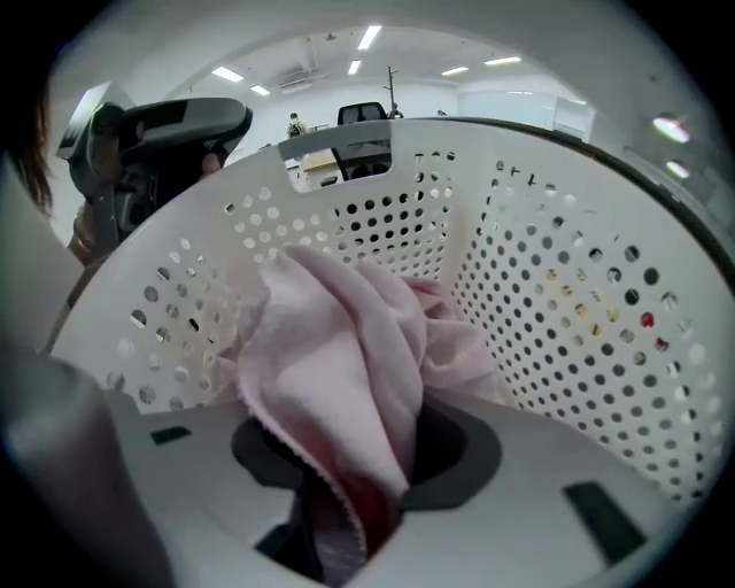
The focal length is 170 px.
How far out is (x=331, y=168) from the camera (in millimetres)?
1118

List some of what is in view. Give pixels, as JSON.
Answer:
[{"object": "pink laundry", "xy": [332, 356]}, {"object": "basket wall", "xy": [552, 264]}]

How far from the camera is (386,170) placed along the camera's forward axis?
1.115 metres

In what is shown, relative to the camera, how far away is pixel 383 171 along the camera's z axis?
1119mm
